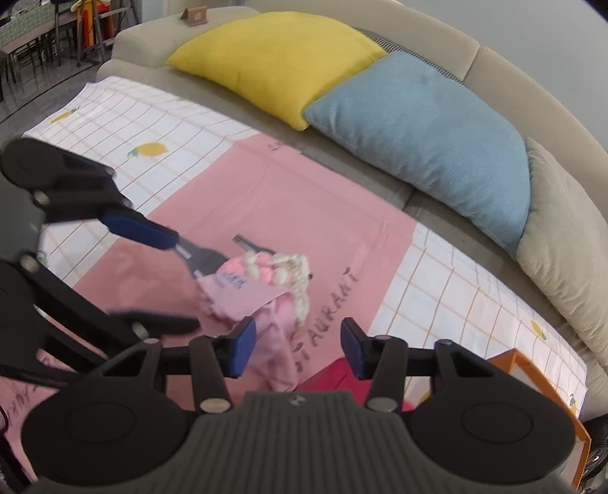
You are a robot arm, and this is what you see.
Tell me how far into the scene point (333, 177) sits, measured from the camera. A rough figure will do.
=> Around 41 cm.
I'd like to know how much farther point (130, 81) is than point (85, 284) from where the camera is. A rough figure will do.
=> Approximately 25 cm.
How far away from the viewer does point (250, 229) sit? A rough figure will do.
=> 34 cm or so.
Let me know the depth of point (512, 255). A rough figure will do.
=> Point (512, 255) sits about 38 cm away.
